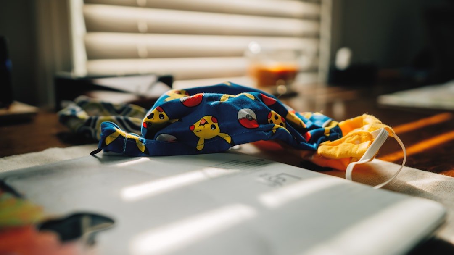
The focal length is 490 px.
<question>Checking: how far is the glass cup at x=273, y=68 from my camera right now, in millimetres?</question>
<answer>Roughly 794 millimetres from the viewpoint.</answer>
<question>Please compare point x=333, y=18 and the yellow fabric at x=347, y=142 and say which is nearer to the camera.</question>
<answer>the yellow fabric at x=347, y=142</answer>
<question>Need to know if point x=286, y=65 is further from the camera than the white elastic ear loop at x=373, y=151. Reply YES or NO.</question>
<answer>YES.</answer>
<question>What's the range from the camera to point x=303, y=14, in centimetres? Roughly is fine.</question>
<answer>Roughly 103 centimetres.</answer>
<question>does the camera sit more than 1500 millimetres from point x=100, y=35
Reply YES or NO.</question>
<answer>NO.</answer>
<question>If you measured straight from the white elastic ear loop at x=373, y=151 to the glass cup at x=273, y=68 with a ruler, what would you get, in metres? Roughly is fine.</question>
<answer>Roughly 0.47 metres in a straight line.</answer>
